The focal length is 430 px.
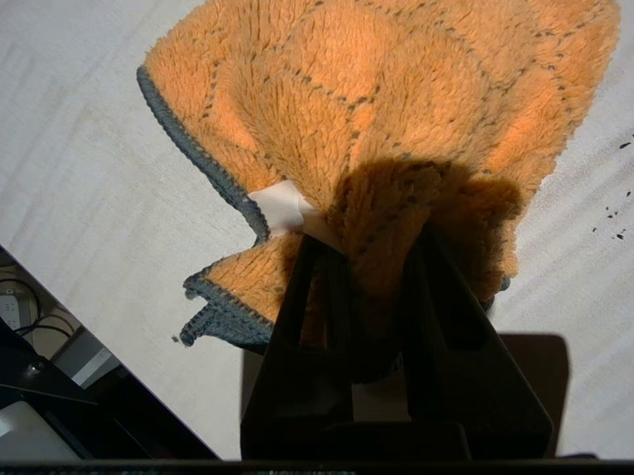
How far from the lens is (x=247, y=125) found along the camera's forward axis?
0.374ft

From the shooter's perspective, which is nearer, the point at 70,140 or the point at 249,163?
the point at 249,163

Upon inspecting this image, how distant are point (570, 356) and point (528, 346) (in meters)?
0.015

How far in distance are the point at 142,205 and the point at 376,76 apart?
0.376ft

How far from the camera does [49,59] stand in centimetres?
18.4

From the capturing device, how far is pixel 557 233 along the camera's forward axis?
0.146 m

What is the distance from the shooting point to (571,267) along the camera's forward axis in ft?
0.476

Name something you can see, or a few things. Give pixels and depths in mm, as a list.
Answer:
- orange cloth (376,112): 103 mm

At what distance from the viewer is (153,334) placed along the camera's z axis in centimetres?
17.7

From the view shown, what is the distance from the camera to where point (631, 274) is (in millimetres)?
141

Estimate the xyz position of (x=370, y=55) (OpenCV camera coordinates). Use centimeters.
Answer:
(1.4, -4.6, 10.7)

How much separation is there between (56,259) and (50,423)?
18.2cm

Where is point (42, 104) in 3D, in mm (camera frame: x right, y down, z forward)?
(-116, -56, 185)

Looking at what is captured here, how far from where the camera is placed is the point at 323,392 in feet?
0.235

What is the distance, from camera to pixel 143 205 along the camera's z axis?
176 mm

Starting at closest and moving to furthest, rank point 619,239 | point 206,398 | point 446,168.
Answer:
1. point 446,168
2. point 619,239
3. point 206,398

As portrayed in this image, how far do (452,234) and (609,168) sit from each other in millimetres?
72

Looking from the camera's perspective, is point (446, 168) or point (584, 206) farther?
point (584, 206)
